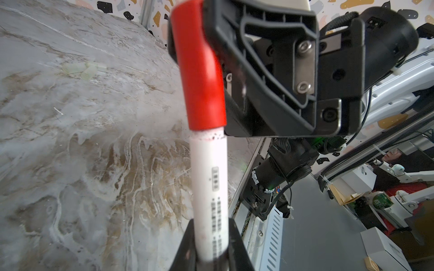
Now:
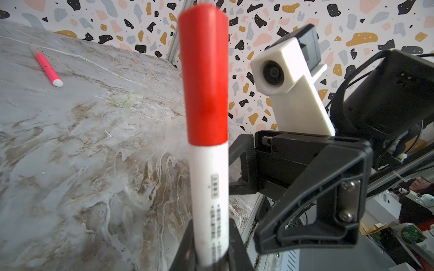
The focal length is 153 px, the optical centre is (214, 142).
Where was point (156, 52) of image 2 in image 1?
[125, 13]
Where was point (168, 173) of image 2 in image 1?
[140, 156]
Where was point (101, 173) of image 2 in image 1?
[48, 161]
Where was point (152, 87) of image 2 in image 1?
[120, 55]
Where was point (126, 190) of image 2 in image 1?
[84, 179]
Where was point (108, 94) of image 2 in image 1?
[58, 61]
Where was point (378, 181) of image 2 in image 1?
[358, 154]
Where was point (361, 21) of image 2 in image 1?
out of view
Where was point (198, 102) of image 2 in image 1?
moved
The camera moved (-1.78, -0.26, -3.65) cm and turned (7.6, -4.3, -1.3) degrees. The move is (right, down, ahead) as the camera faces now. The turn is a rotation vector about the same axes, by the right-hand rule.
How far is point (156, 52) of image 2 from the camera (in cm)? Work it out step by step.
Same point in image 1: (125, 13)
Lens distortion: small, but non-square pixels can throw off triangulation
Depth by eye ≈ 76.7 cm
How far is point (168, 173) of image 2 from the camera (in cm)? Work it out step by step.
Same point in image 1: (140, 156)
Lens distortion: small
Without the rotation = (140, 156) rotated by (-7.6, 4.3, 1.3) degrees = (152, 174)
Parallax in x = 152 - 168 = -16 px
Pixels from centre = 152 - 214 = -62 px
Depth = (focal length · move right - pixels from centre · move ahead) / parallax = (153 · (-1.78) - (-62) · (-3.65)) / (-16) = (-272.34 - 226.3) / (-16) = -498.64 / (-16) = 31.2 cm
